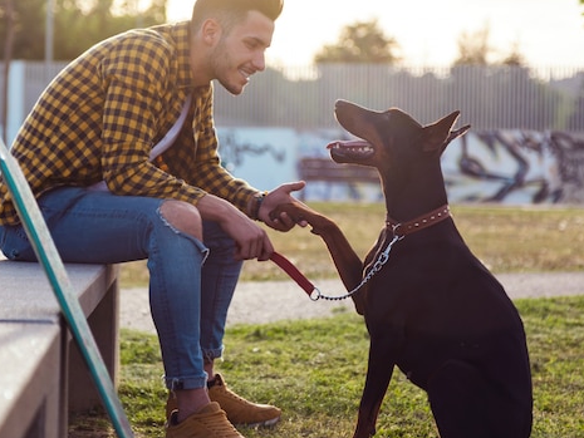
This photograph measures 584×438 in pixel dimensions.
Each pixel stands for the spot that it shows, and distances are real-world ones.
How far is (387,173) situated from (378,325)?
0.70m

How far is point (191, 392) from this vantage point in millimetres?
3651

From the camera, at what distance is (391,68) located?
36166 mm

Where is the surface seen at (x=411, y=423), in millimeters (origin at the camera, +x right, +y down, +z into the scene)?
(501, 860, 4427)

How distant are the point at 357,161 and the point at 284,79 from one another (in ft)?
108

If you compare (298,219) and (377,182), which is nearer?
(298,219)

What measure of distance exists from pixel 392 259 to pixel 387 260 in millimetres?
19

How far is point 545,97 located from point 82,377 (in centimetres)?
3214

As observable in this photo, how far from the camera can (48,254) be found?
8.52 feet

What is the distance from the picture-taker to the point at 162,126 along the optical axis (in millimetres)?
4097

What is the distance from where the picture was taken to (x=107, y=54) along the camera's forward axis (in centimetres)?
389

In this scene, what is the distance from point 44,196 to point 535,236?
13332 millimetres

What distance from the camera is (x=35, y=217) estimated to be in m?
2.70

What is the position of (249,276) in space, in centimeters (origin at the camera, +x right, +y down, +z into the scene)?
(-42, 57, 1032)

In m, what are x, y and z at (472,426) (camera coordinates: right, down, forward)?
(0.61, 0.70, 3.54)

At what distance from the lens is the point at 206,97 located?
14.3ft

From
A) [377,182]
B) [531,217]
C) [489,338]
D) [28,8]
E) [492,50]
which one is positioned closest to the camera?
[489,338]

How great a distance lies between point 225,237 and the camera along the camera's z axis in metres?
4.22

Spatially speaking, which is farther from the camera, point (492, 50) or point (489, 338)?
point (492, 50)

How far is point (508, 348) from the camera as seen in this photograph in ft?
11.8

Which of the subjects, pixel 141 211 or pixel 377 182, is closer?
pixel 141 211

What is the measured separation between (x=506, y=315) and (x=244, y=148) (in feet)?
109

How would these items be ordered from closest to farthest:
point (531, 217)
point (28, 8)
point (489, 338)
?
point (489, 338) < point (531, 217) < point (28, 8)
